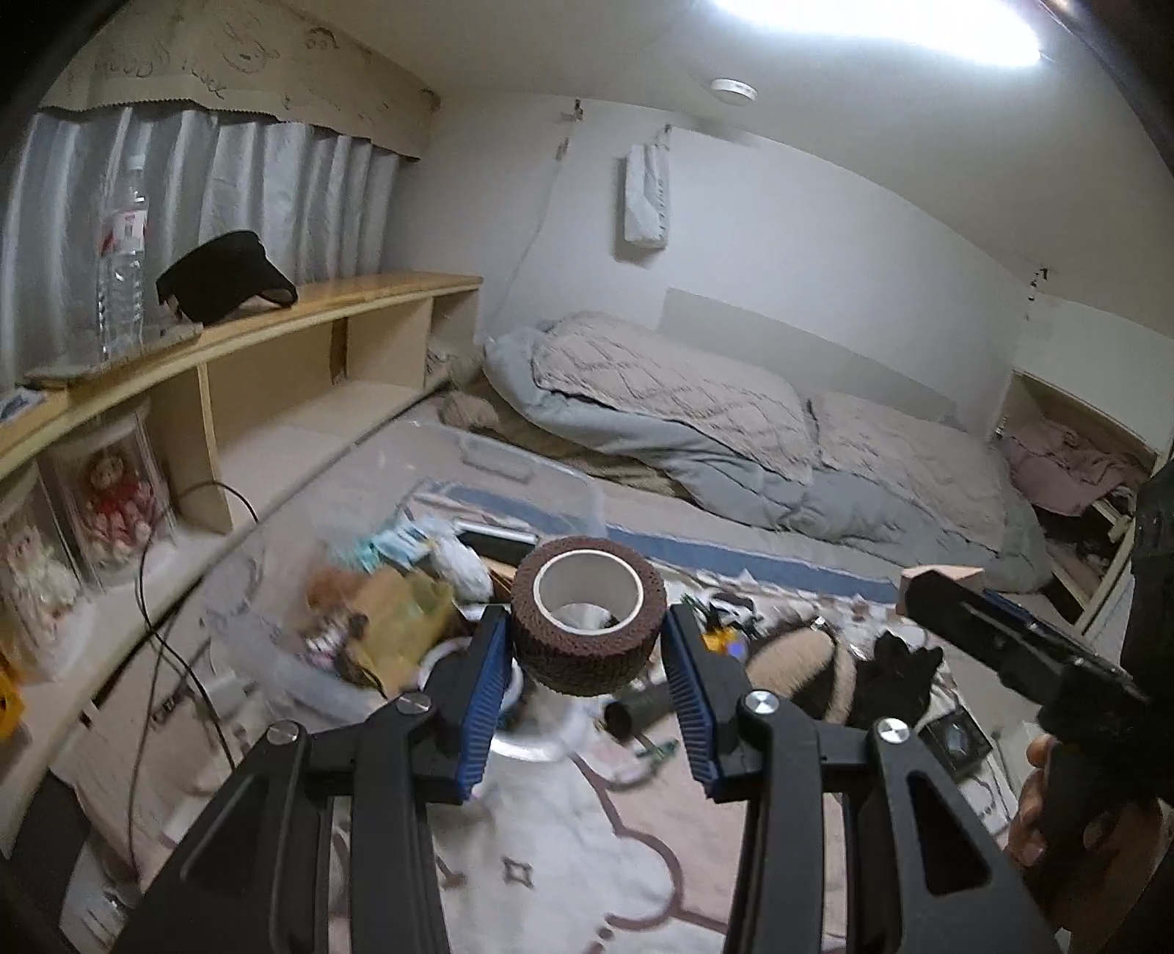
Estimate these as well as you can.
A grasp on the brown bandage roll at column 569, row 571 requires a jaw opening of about 3.9 cm.
